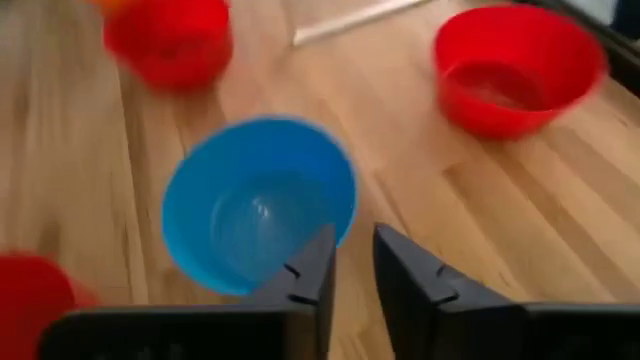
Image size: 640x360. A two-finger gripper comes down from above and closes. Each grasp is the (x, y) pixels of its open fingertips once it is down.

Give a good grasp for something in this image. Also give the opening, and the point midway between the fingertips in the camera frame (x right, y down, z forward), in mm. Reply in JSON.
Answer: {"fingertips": [[152, 219], [233, 226]], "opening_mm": 58, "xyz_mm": [-90, 28, 218]}

